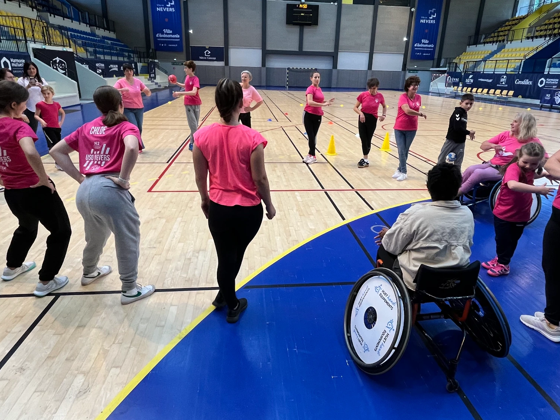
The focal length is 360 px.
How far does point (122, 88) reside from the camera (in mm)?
6360

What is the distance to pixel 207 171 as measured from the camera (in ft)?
7.52

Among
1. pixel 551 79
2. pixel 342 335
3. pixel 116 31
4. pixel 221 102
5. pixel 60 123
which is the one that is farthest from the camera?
pixel 116 31

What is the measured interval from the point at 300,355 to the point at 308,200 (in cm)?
311

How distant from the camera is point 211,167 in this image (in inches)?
87.7

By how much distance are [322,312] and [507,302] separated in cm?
156

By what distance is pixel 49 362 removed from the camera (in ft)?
7.54

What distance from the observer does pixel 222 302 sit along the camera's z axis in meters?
2.85

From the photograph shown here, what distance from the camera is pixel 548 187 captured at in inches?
94.9

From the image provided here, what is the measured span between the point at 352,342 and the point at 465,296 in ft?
2.43

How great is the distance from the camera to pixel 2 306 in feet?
9.16

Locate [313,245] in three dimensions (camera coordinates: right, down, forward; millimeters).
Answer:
(359, 380, 3928)

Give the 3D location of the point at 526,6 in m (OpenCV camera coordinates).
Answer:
(20.19, -16.72, 30.20)

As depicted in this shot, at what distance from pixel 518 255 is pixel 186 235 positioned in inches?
141

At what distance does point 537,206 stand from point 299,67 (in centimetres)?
2844

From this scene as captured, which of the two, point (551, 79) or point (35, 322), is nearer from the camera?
point (35, 322)

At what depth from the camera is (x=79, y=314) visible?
274cm

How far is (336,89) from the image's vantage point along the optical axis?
2977cm

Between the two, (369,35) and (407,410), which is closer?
(407,410)

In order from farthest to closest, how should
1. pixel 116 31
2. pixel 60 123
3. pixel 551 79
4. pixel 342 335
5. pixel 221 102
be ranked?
pixel 116 31
pixel 551 79
pixel 60 123
pixel 342 335
pixel 221 102

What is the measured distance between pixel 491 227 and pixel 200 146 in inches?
155

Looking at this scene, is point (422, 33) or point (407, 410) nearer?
point (407, 410)

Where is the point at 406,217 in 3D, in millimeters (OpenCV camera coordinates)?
(770, 45, 2231)
